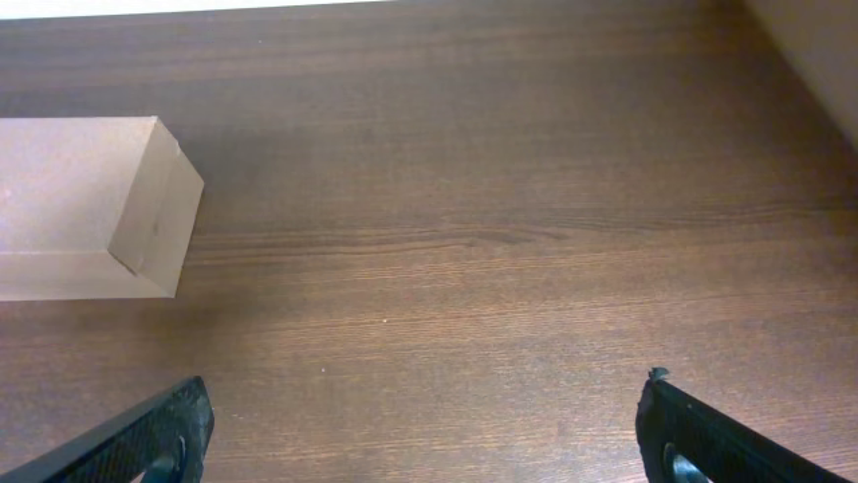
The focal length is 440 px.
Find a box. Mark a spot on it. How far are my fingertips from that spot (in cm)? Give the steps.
Where the fingertips would meet: at (424, 399), depth ≈ 9.5 cm
Box: at (99, 179), depth ≈ 34.6 cm
Ahead = object depth - fingertip depth = 34.6 - 9.5 = 25.1 cm
Right of the fingertips ≈ -26.1 cm
Down from the fingertips ≈ -8.4 cm
Total distance = sqrt(ahead^2 + right^2 + down^2) = sqrt(25.1^2 + (-26.1)^2 + (-8.4)^2) = 37.2 cm
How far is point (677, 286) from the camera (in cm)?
41.9
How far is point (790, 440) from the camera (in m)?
0.352
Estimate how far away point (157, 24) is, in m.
0.609
